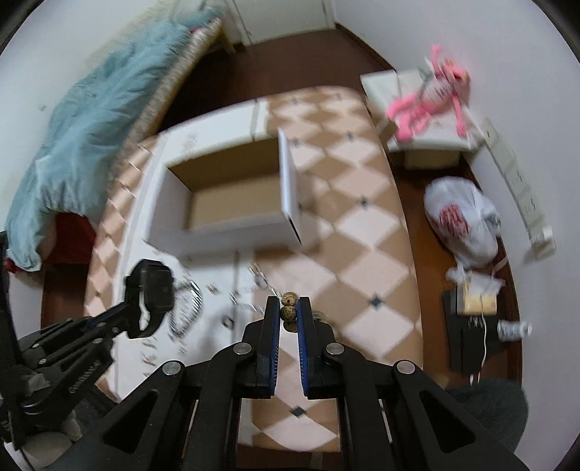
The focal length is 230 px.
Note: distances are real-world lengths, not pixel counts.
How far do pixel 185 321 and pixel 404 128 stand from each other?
67.4cm

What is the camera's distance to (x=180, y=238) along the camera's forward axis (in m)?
0.24

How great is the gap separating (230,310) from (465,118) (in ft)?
2.84

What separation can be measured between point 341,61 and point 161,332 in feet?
5.67

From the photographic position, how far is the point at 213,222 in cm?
30.9

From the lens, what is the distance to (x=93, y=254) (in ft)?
1.18

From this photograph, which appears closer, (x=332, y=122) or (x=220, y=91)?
(x=332, y=122)

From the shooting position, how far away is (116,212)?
15.23 inches

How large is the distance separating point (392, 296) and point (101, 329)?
0.890 ft

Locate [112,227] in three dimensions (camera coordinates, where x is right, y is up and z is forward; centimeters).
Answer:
(-36.4, 2.0, 37.0)

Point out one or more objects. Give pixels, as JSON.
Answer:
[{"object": "wooden bead bracelet", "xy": [289, 306]}]

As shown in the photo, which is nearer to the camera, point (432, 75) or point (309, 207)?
point (309, 207)

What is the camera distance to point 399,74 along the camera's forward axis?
69.3cm

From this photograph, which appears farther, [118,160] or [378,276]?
[118,160]

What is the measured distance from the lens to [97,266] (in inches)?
13.44

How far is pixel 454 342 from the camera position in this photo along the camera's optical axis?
1.620ft

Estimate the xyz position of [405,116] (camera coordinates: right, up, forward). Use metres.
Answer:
(0.379, 0.395, 0.616)

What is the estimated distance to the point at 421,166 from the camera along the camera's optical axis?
0.68 m
